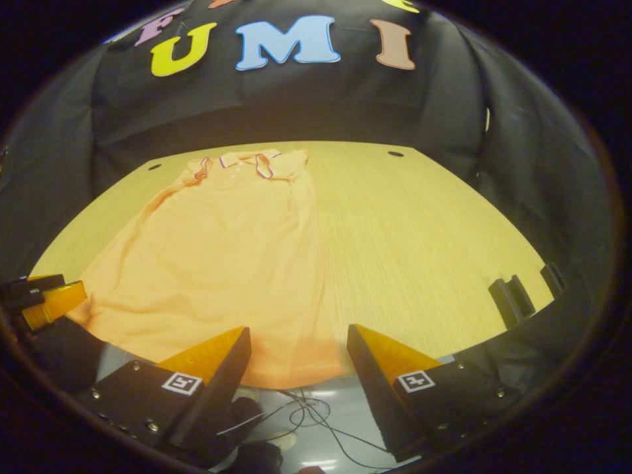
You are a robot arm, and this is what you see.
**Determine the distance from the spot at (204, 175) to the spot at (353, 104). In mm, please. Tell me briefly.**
It comes to 564 mm.

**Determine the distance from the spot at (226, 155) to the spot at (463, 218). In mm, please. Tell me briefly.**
It comes to 632 mm.

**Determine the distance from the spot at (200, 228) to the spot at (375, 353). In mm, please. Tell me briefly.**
It comes to 294 mm.

